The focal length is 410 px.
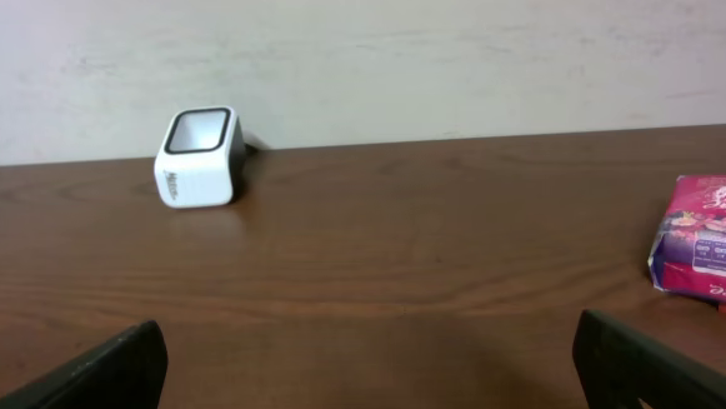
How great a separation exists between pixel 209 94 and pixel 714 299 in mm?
606

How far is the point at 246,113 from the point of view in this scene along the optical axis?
1.962 feet

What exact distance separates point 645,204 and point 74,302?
576mm

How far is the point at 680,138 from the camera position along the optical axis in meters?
0.57

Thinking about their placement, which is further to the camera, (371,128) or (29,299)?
(371,128)

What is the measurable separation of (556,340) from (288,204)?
1.035 feet

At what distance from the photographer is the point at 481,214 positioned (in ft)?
1.44

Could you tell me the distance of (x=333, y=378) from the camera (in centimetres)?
27.9

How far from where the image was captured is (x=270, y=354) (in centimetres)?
30.1

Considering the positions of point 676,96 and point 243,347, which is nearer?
point 243,347

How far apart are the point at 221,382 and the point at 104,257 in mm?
231

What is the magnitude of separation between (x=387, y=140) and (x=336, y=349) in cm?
38.3

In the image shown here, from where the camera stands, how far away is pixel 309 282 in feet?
1.20

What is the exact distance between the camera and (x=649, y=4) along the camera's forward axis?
0.52 metres

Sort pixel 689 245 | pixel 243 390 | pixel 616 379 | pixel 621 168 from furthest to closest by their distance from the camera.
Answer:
pixel 621 168
pixel 689 245
pixel 243 390
pixel 616 379

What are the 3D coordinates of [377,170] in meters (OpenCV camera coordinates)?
(0.020, -0.045, 0.545)

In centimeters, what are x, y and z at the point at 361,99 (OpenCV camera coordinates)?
(-0.2, -15.1, 58.5)

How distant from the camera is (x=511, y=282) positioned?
1.138ft

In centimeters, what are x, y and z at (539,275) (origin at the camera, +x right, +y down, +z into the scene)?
(15.3, 6.2, 35.1)

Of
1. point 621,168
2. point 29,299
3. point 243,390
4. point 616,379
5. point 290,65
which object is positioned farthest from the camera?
point 290,65

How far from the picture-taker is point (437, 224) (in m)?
0.43

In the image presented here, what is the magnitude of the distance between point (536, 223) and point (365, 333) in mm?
222

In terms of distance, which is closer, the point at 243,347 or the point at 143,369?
the point at 143,369
